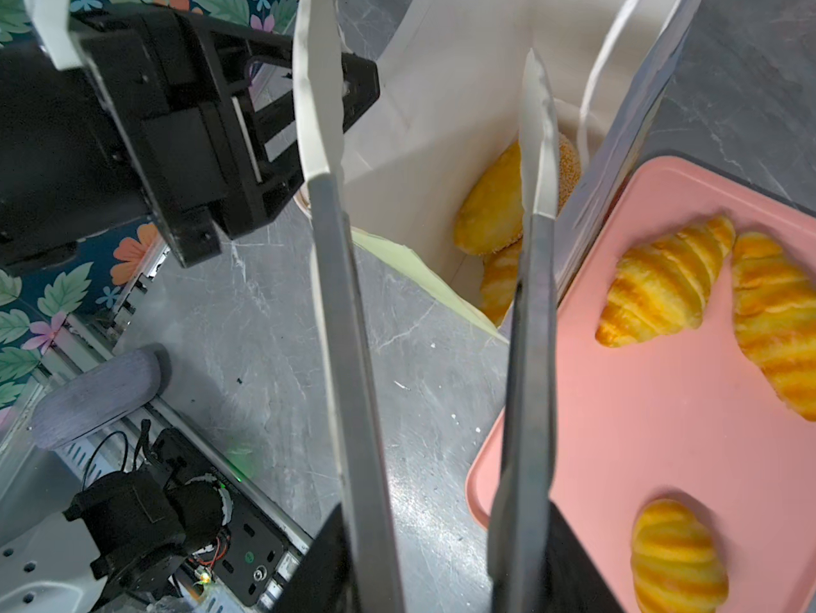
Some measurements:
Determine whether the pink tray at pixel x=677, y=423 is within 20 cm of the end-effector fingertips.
No.
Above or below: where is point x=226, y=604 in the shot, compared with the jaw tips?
Below.
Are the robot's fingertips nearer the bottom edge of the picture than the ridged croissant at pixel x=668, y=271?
Yes.
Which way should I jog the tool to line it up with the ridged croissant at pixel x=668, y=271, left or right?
Right.
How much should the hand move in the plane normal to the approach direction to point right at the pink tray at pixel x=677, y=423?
21.3 cm right, 19.9 cm down.
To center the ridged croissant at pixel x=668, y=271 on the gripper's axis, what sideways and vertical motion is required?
19.7 cm right, 7.7 cm down.
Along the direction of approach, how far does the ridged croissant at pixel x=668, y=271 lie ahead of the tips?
27.0 cm.
